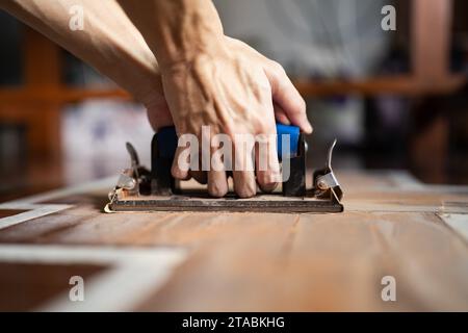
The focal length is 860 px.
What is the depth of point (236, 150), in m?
0.711
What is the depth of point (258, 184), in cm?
74.4
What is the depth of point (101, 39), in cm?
79.9
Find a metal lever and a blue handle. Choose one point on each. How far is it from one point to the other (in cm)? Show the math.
Metal lever: at (328, 179), depth ≈ 73.8 cm
Blue handle: at (281, 130), depth ≈ 74.0 cm
Offset across the image ≈ 5.8 cm
Depth offset = 74.0 − 73.8 = 0.2 cm
Distance = √(offset across the image² + depth offset²) = √(5.8² + 0.2²) = 5.8 cm
